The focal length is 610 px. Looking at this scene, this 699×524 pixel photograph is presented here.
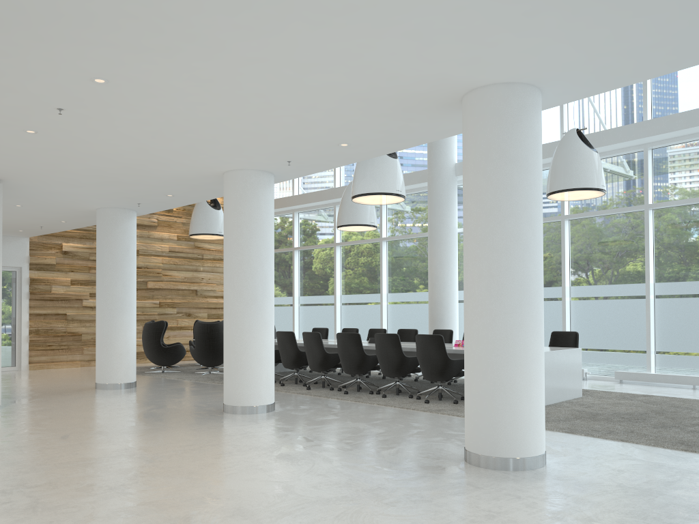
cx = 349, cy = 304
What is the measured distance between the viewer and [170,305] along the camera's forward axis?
54.3 ft

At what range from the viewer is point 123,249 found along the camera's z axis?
1036 cm

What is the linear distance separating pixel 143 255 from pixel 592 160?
37.9 ft

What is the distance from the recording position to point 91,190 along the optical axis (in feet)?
29.2

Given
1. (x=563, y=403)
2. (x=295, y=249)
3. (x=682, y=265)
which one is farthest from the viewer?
(x=295, y=249)

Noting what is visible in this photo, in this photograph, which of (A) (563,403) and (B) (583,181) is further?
(B) (583,181)

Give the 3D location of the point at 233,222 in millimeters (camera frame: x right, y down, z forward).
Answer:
(-1480, -1041, 7696)

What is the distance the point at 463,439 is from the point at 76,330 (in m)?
11.8

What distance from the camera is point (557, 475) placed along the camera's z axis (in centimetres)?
464

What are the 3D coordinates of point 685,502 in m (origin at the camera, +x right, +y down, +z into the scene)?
(2.20, 1.30, 3.97)

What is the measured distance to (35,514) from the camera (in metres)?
3.78

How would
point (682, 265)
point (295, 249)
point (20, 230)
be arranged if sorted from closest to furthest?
point (682, 265), point (20, 230), point (295, 249)

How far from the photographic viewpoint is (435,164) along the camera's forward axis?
1323 cm

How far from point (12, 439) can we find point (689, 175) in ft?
35.5

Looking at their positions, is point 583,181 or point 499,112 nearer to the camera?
point 499,112

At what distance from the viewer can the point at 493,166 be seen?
16.0 ft

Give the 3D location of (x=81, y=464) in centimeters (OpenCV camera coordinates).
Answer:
(-224, 134, 507)

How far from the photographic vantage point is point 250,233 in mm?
7664

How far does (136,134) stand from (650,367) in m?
9.21

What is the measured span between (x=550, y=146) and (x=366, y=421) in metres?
7.45

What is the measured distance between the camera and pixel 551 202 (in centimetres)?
1231

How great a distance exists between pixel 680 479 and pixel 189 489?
11.9ft

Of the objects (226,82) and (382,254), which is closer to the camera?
(226,82)
